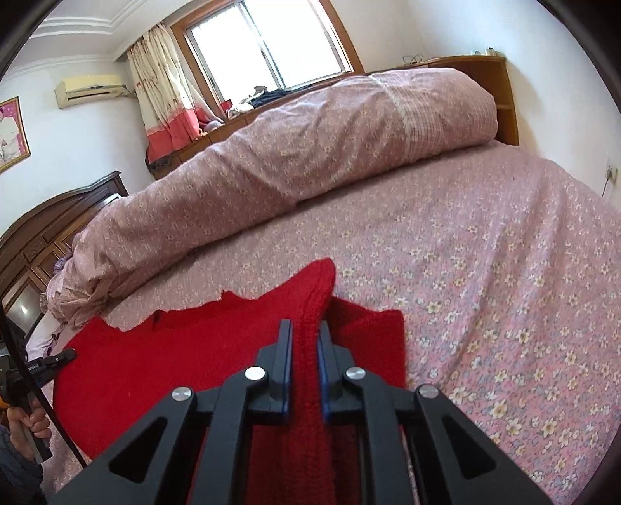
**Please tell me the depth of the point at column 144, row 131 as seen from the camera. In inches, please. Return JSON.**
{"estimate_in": 74.6}

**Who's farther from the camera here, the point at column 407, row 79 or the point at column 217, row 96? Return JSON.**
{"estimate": "point at column 217, row 96"}

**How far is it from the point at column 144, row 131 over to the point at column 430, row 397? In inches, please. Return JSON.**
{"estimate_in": 117.3}

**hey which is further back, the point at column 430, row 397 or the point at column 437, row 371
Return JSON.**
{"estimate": "point at column 437, row 371"}

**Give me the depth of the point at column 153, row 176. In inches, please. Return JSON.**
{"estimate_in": 80.5}

